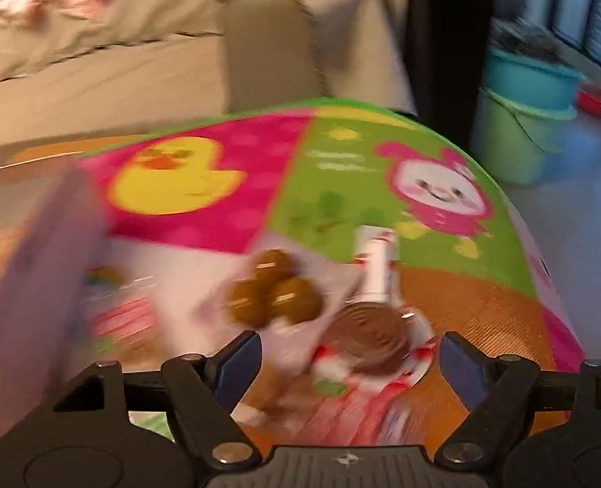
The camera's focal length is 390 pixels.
The distance between the camera and the surface at 494,126 comes out to 110 centimetres.
The distance between the camera and the surface at 317,300 comes out to 20 centimetres.
The distance between the camera and the surface at 179,3 comes out to 102 centimetres.
The distance between the camera and the surface at 382,345 comes out to 18 centimetres.
The distance between the camera and the surface at 113,395 comes out to 7 centimetres.
The distance between the camera and the surface at 133,209 comes out to 29 centimetres.
Measured from the camera, the surface at 596,377 is 7 centimetres away.
